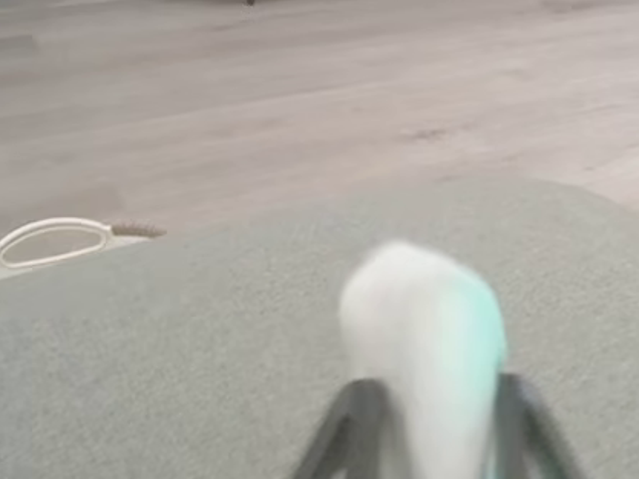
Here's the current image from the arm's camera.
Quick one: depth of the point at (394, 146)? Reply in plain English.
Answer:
The distance between the lens and the point at (394, 146) is 134.2 centimeters.
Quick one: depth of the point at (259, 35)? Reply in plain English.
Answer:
The distance between the lens and the point at (259, 35) is 181.3 centimeters.
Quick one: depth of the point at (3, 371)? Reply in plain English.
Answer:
The distance between the lens and the point at (3, 371) is 31.6 centimeters.
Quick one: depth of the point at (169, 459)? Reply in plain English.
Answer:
The distance between the lens and the point at (169, 459) is 26.2 centimeters.
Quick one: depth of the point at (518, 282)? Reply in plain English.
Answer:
The distance between the lens and the point at (518, 282) is 35.1 centimeters.
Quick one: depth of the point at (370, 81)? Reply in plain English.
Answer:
The distance between the lens and the point at (370, 81) is 158.9 centimeters.
